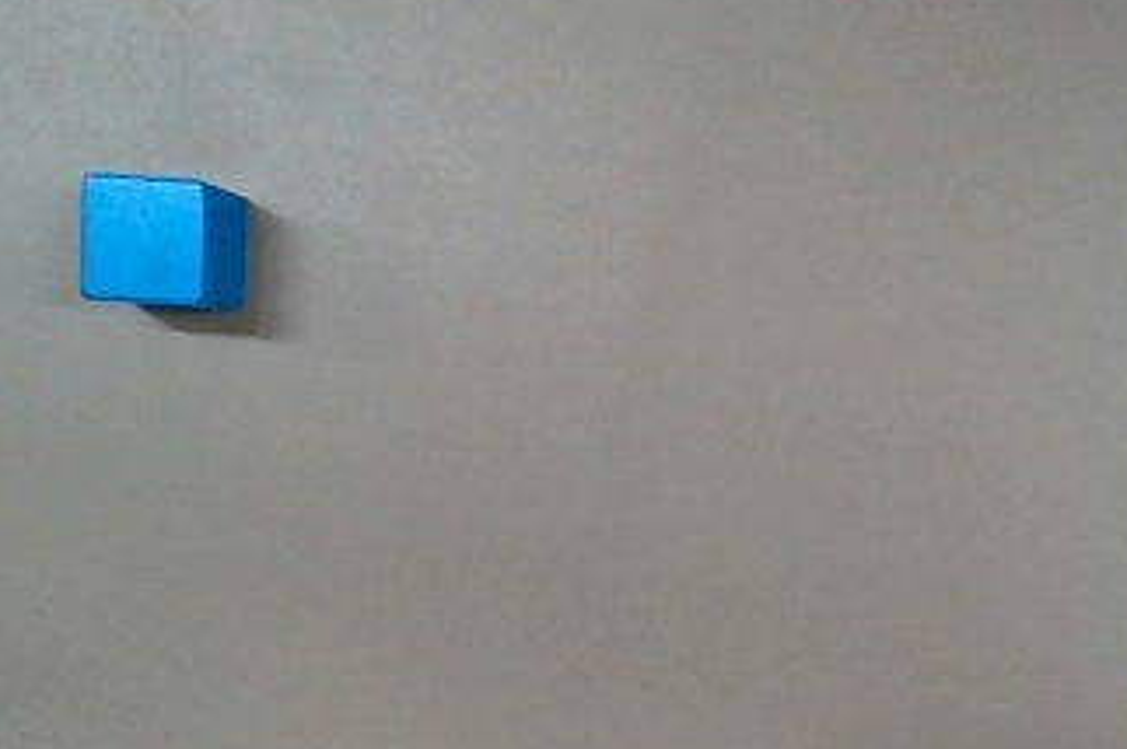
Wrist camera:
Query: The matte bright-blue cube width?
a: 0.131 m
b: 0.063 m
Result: b
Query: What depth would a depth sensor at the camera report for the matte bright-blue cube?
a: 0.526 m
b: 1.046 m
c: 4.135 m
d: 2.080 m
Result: a
